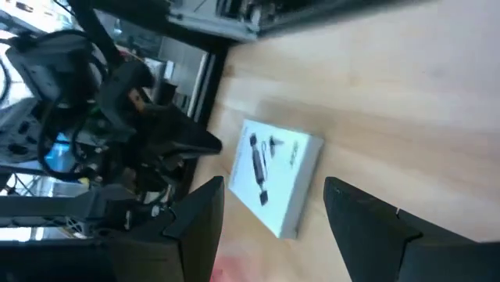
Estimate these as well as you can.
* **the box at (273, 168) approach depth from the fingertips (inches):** 3.7
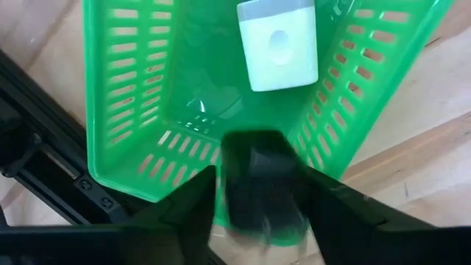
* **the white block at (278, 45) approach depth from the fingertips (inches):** 0.5
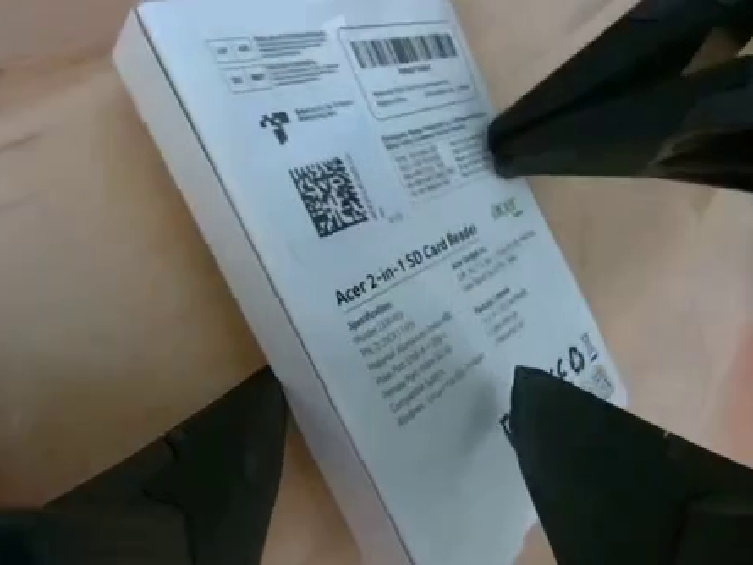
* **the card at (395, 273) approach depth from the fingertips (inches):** 0.3
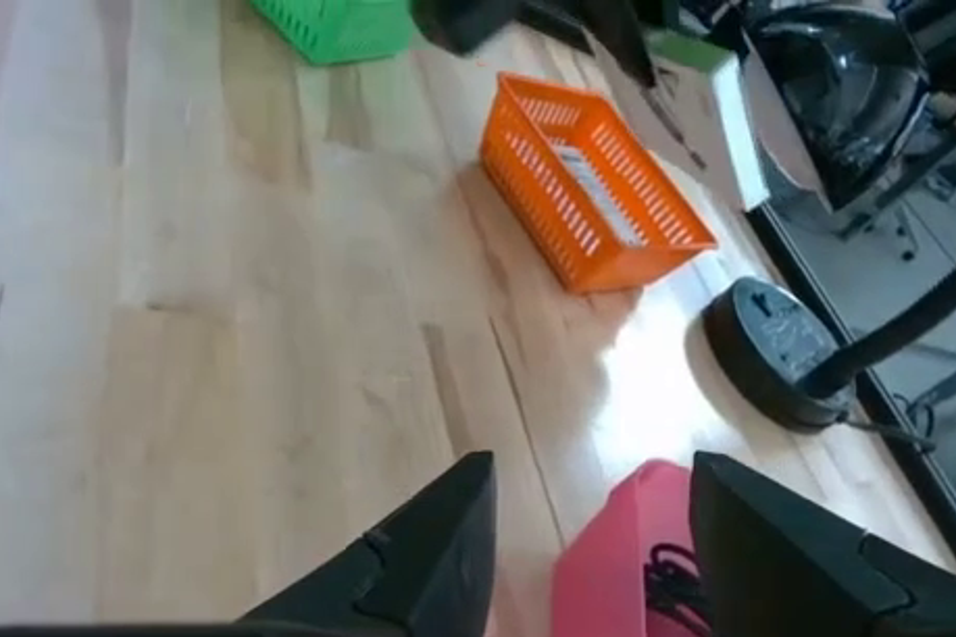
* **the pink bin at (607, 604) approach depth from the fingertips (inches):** 4.0
